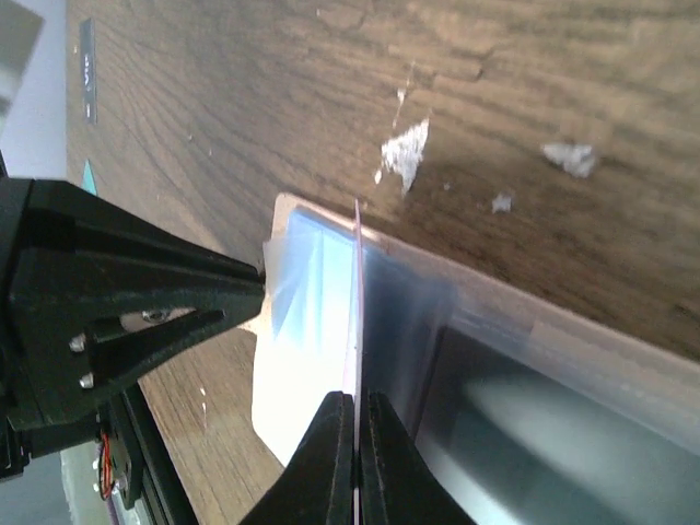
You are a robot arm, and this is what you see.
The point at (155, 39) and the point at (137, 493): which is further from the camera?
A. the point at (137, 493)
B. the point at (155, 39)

A.

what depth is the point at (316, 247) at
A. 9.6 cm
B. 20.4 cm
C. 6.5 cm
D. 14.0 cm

D.

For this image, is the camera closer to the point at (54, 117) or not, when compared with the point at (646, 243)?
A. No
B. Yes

A.

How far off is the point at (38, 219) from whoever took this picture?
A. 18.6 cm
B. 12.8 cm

B.

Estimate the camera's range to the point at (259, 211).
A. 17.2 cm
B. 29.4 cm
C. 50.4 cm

A.

